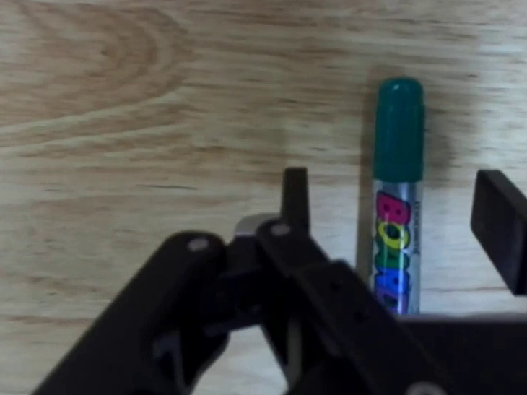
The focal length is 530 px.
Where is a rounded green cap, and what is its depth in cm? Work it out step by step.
Location: (401, 96)
Edges: (397, 182), (401, 77)
Size in the image = sqrt((401 - 397)**2 + (182 - 77)**2) = 105 px
True size ~ 3.4 cm
Distance = focal length * true size / size in the image = 530 * 3.4 / 105 = 17.2 cm
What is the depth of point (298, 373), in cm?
10.4
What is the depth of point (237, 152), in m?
0.184
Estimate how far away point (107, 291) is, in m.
0.187
